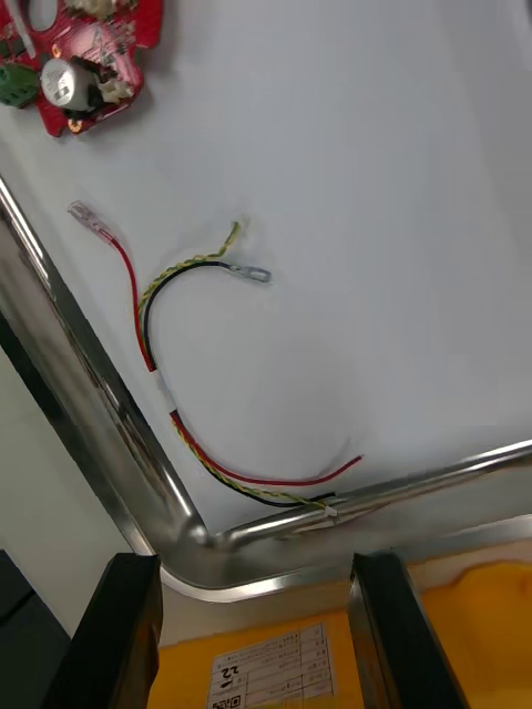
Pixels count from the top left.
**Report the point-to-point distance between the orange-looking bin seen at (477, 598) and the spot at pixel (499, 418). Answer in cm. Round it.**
9 cm

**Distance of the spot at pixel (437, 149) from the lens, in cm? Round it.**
16 cm

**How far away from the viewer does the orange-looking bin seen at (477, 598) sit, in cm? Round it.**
21 cm

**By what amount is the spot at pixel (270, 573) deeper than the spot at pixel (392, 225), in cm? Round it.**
4 cm

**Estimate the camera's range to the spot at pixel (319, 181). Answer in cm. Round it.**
17 cm

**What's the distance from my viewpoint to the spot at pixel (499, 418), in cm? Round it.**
19 cm

